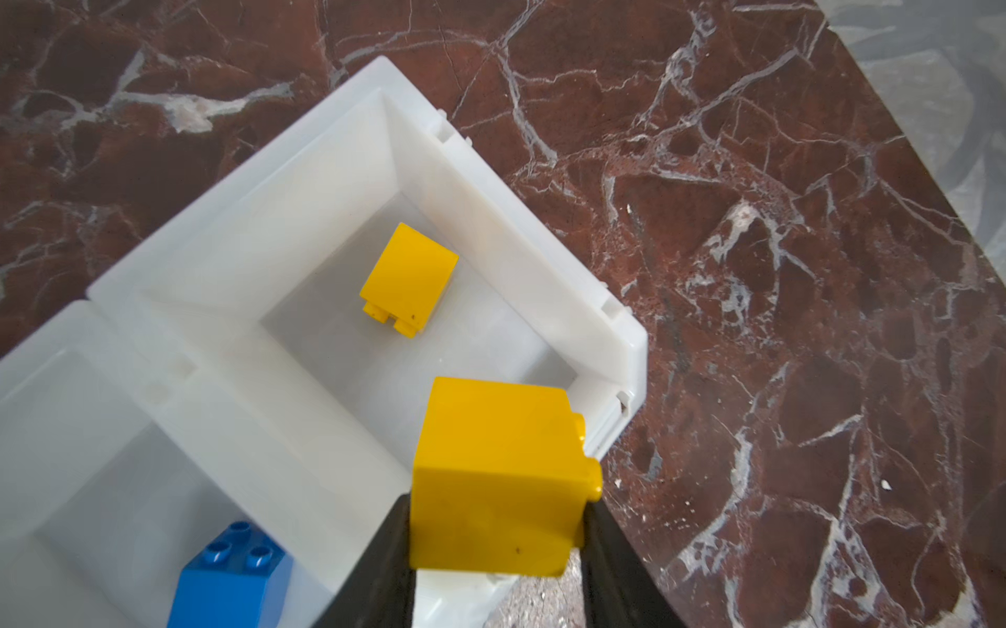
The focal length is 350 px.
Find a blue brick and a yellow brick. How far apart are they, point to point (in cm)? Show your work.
Blue brick: at (232, 583), depth ≈ 13.9 cm
Yellow brick: at (504, 476), depth ≈ 7.5 cm
Gap in the image plane ≈ 12.6 cm
Depth gap = 13.9 − 7.5 = 6.4 cm
Distance = √(gap in the image plane² + depth gap²) = √(12.6² + 6.4²) = 14.1 cm
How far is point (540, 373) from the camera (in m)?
0.21
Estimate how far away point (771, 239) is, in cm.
25.0
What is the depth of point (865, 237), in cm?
26.6
